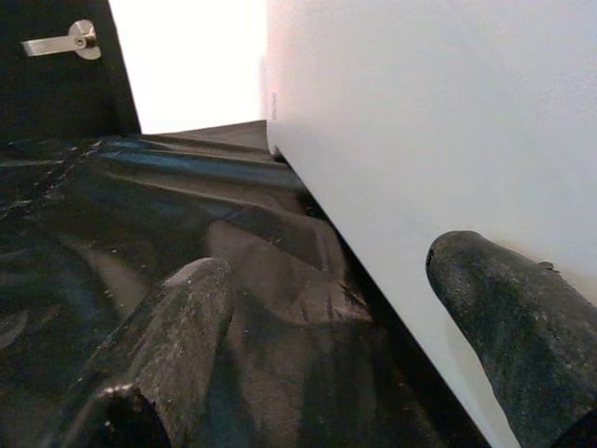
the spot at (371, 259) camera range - 23.1 centimetres.
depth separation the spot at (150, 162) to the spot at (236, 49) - 14.2 centimetres.
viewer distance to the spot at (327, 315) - 23.4 centimetres.
